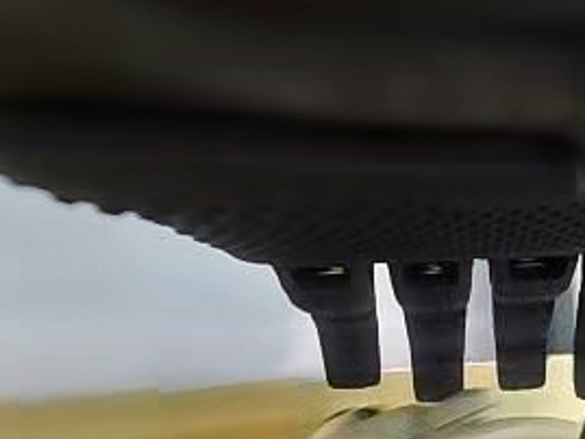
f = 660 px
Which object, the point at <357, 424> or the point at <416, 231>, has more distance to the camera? The point at <357, 424>.
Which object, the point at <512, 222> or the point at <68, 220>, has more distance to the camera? The point at <68, 220>.
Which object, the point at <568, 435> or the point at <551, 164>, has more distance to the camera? The point at <568, 435>.
